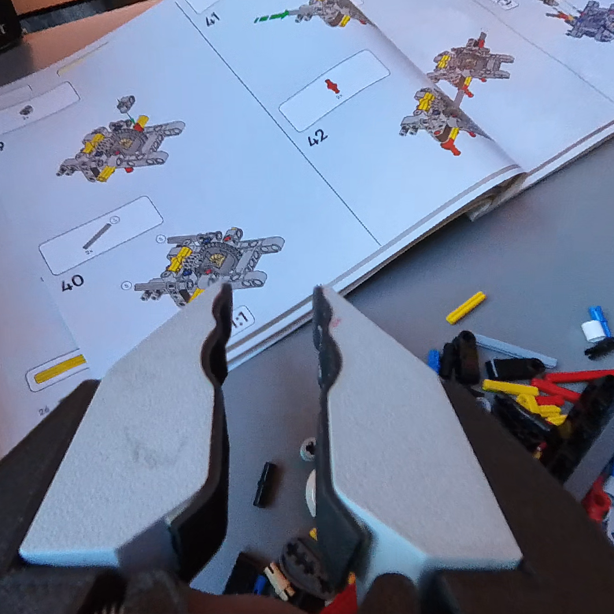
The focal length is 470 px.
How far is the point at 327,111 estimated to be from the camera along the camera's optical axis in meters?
0.246

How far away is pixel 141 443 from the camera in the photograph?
3.04 inches

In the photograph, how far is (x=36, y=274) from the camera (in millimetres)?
199

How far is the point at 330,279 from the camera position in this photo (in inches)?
8.16

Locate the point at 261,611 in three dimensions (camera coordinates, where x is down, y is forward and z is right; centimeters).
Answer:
(10.0, 14.5, -1.6)

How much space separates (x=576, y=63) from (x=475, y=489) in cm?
34.4

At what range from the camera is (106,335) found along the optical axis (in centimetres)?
18.9

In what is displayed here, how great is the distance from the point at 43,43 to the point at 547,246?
30.6 cm

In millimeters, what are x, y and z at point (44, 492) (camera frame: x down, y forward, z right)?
(29, 67, -41)

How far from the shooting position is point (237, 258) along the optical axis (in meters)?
0.215

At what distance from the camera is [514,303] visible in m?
0.230

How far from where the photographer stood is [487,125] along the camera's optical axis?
28.4 cm

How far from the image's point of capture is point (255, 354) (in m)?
0.198

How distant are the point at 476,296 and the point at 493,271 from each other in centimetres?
2.4

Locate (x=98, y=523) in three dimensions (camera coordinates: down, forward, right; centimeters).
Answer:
(3.2, 6.3, -3.0)

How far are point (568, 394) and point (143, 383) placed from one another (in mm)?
184
